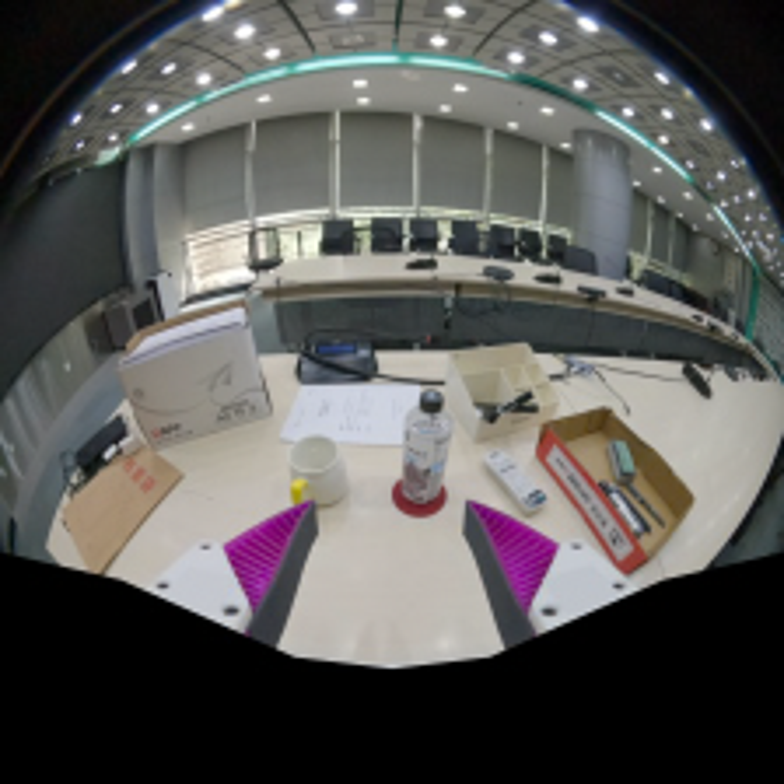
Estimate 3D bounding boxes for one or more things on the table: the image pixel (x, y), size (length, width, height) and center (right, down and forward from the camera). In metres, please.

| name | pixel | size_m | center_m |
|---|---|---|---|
| white mug | [316, 460] | [0.091, 0.083, 0.085] | [-0.116, 0.132, 0.470] |

